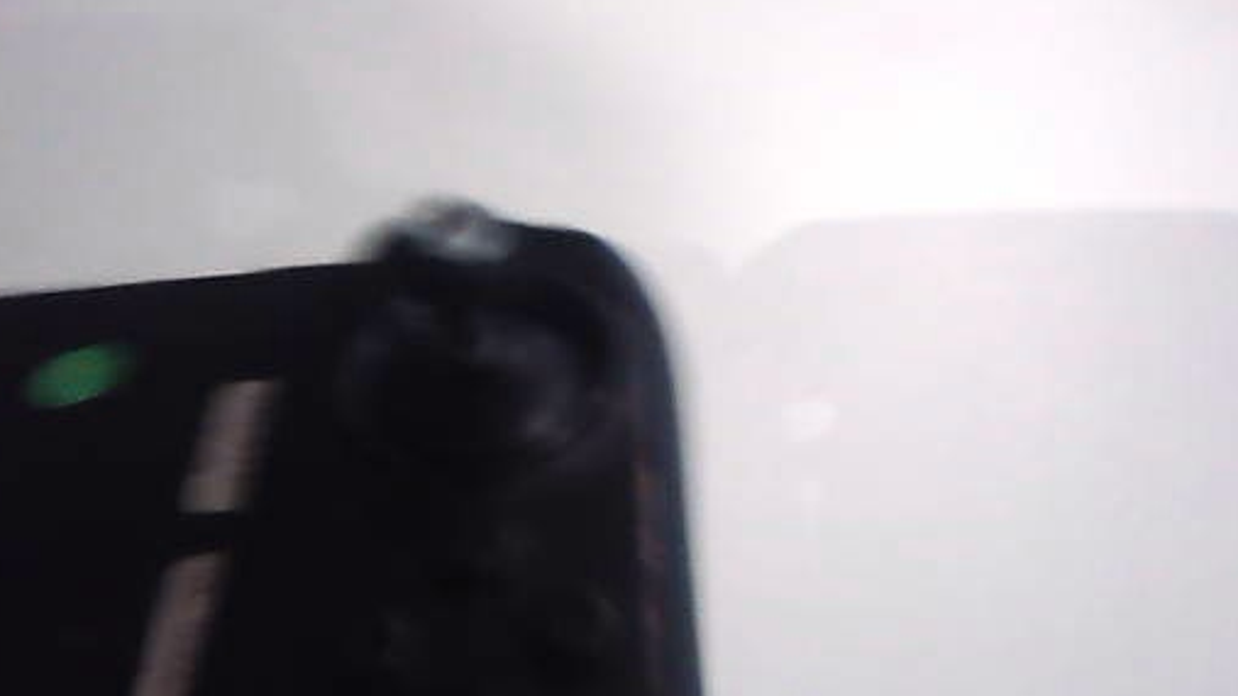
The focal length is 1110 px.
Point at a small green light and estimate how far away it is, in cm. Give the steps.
Pixel: (74, 377)
Opposite edges: (25, 393), (129, 358)
Apparent size = sqrt((129 - 25)^2 + (393 - 358)^2) = 110 px
Real size ≈ 1.2 cm
Depth = focal length * real size / apparent size = 1110 * 1.2 / 110 = 12.1 cm
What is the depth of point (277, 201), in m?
0.184
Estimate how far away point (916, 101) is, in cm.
17.9
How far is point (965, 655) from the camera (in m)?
0.128
